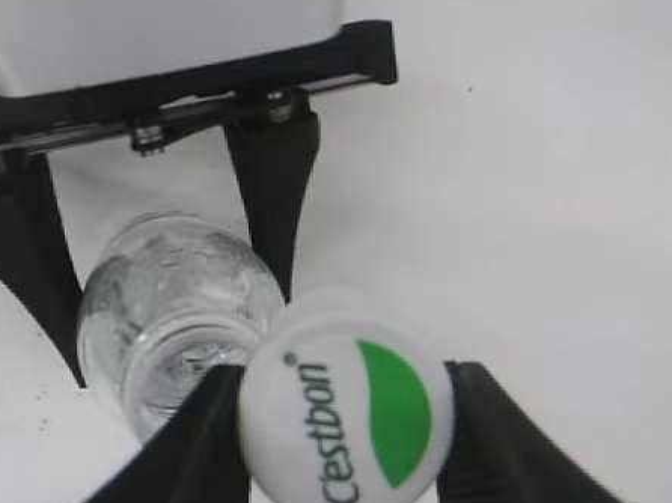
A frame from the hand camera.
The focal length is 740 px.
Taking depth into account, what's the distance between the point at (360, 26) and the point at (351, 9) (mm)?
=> 107 millimeters
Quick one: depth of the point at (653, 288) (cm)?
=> 37.8 centimeters
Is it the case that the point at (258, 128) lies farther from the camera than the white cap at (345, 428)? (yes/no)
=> yes
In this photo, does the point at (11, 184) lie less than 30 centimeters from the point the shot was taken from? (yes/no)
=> yes
